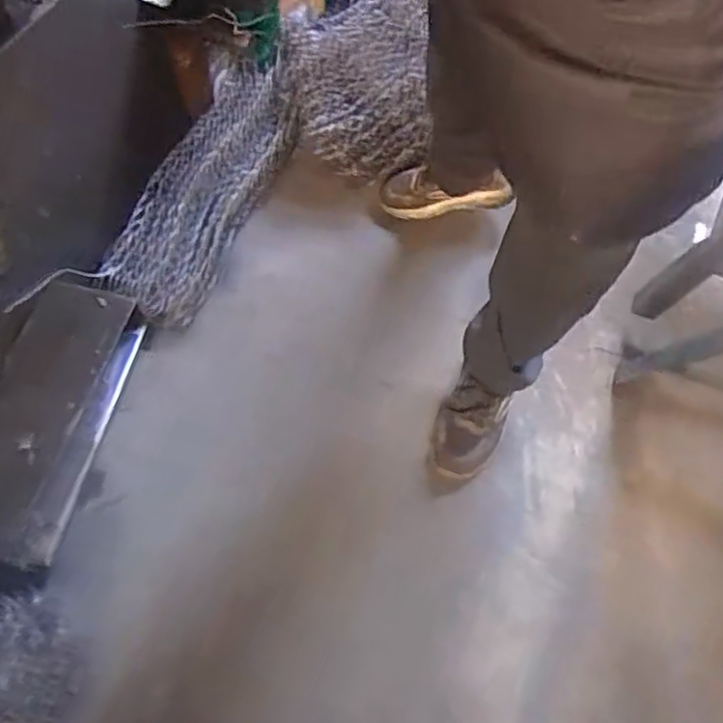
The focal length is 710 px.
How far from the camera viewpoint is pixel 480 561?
1.170 m

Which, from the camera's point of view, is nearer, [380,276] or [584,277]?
[584,277]

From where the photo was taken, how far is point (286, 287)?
1309 millimetres

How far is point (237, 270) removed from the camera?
1290 millimetres

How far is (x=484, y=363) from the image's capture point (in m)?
1.092

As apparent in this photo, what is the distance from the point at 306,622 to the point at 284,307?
1.687ft

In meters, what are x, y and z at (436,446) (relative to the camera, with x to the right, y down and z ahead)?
(0.119, 0.125, 1.163)

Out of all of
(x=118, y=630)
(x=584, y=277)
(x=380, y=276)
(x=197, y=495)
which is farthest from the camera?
(x=380, y=276)

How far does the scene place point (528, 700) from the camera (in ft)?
3.486

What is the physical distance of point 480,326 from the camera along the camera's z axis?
1.079 metres

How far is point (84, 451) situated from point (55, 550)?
0.142 m

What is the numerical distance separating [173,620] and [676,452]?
2.648ft

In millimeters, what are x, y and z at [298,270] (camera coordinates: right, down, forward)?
(-118, -176, 1318)

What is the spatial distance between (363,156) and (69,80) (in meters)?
0.525

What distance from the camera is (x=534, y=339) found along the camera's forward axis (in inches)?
39.94

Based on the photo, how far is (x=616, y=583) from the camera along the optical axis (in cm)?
111.5

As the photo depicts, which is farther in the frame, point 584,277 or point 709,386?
point 709,386

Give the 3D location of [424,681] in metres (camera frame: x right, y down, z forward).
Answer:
(0.091, 0.453, 1.128)

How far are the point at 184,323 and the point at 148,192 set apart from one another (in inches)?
9.78

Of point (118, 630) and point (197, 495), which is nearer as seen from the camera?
point (118, 630)

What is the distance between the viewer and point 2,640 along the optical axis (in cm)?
97.4

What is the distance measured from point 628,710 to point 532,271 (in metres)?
0.614

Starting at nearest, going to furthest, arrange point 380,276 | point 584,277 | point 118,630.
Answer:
point 584,277 → point 118,630 → point 380,276
